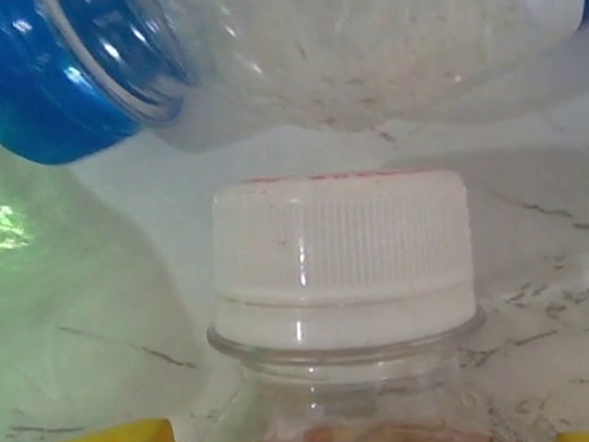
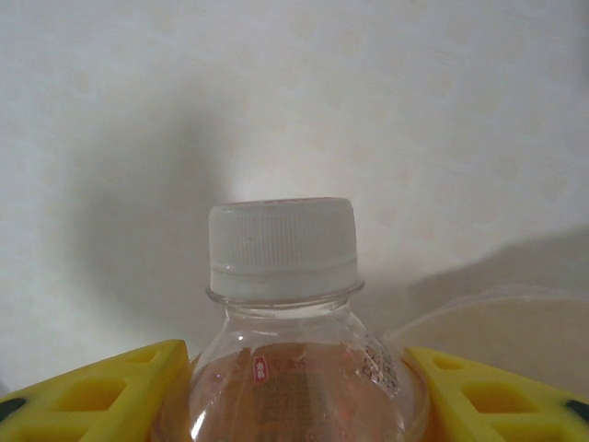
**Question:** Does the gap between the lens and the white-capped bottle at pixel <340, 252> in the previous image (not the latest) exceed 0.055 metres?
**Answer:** yes

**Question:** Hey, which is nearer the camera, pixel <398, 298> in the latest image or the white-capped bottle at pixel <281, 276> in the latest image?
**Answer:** the white-capped bottle at pixel <281, 276> in the latest image

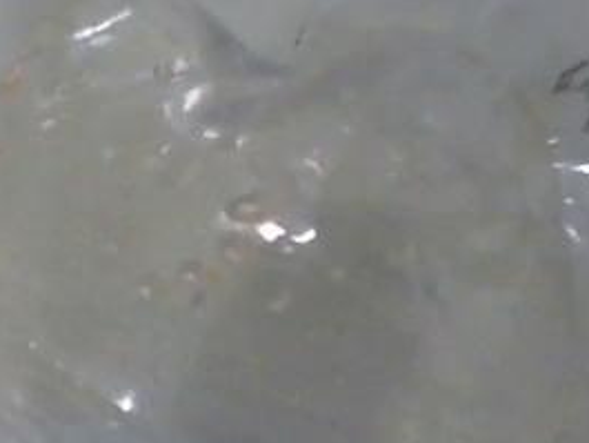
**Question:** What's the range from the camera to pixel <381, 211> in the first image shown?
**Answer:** approx. 0.077 metres

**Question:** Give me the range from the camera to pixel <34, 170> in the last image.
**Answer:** approx. 0.118 metres

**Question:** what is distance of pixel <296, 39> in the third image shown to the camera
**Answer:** approx. 0.115 metres

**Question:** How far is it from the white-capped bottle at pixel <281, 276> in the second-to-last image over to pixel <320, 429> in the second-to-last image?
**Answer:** approx. 0.030 metres

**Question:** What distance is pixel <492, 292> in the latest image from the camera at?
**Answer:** approx. 0.098 metres

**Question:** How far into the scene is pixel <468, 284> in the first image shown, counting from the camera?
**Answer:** approx. 0.084 metres

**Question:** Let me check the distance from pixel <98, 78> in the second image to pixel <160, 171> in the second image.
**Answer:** approx. 0.124 metres

